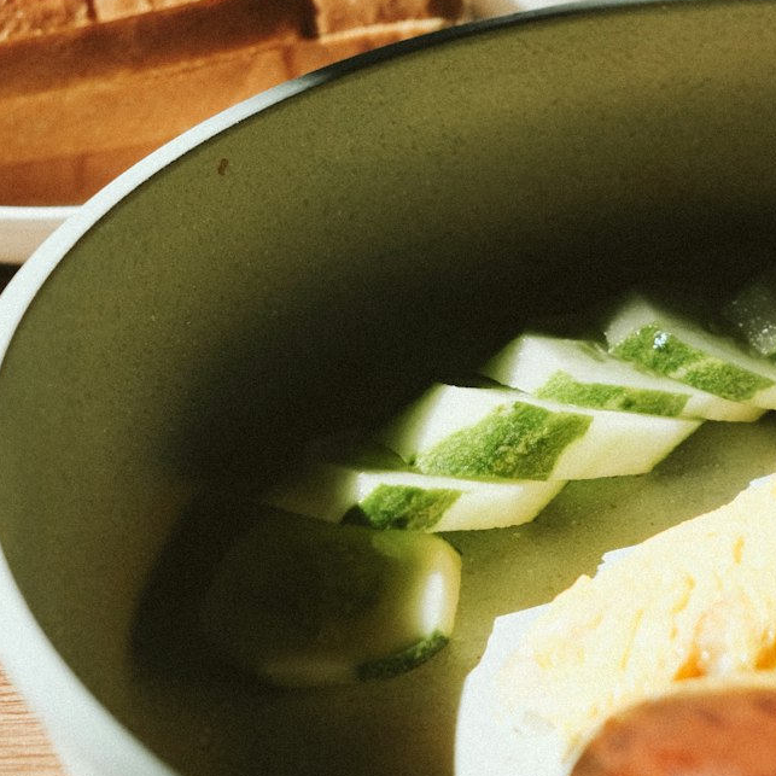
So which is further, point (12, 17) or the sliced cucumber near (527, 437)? point (12, 17)
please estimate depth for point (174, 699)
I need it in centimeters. 42.0 centimeters
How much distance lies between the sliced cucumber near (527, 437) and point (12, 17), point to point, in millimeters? 153 millimeters
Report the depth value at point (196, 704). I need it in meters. 0.420 meters
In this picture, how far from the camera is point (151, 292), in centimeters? 44.8 centimeters
